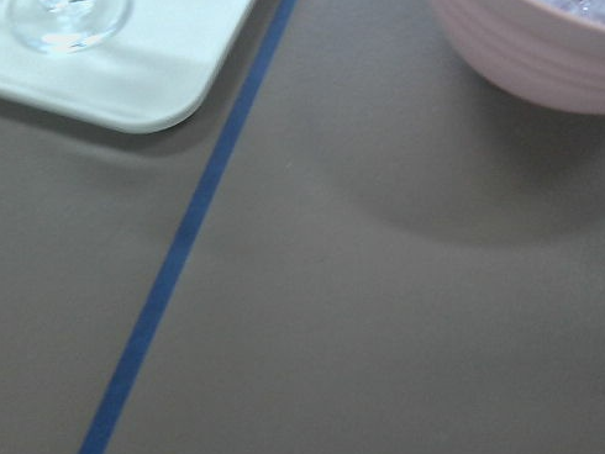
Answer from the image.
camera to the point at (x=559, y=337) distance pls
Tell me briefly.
The point at (x=559, y=337) has a depth from the camera of 24.1cm.
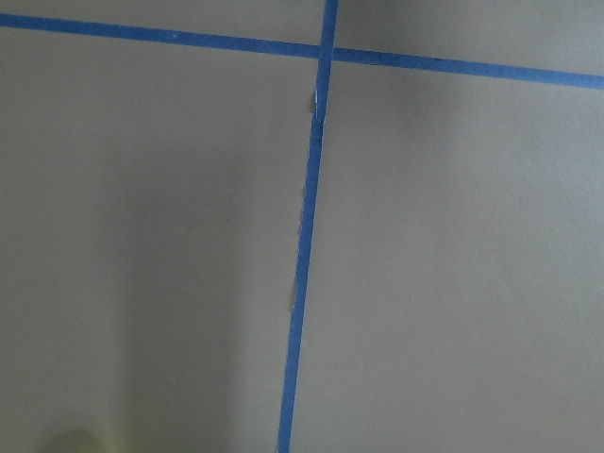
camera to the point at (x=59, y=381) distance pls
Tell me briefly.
The point at (x=59, y=381) has a depth from the camera of 35.0cm.
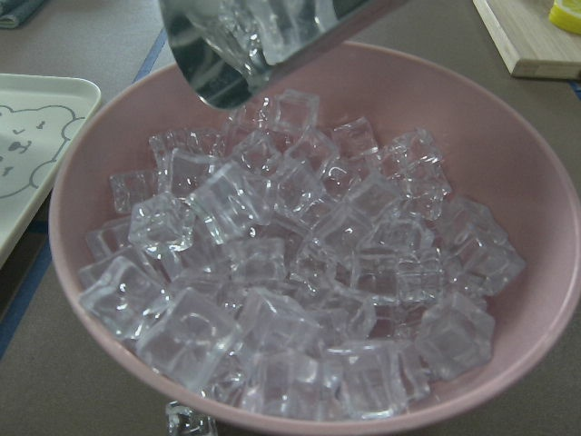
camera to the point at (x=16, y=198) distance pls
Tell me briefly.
The point at (x=16, y=198) has a depth from the camera of 27.9cm.
